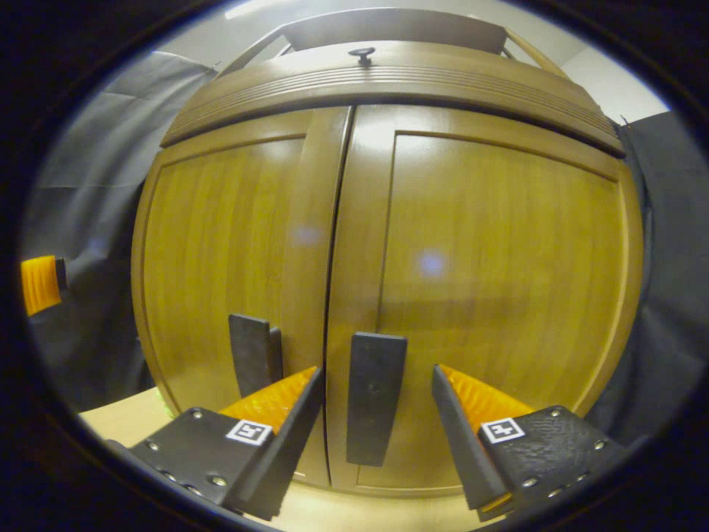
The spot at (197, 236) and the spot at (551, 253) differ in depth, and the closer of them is the spot at (551, 253).
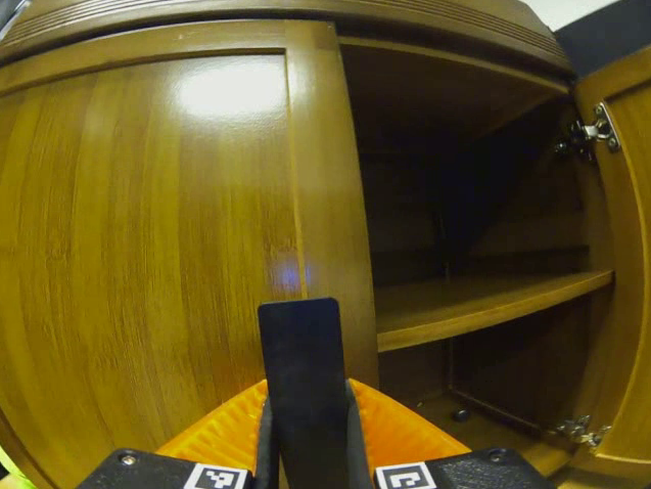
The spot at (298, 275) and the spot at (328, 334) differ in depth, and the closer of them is the spot at (328, 334).
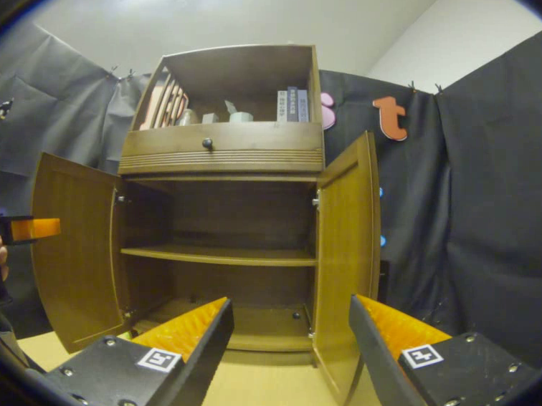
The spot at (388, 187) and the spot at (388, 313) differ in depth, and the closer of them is the spot at (388, 313).
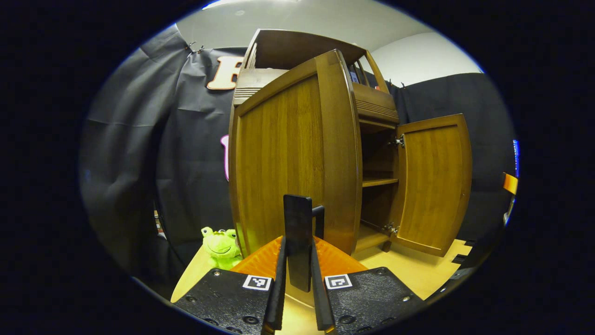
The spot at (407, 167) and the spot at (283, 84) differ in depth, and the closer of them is the spot at (283, 84).
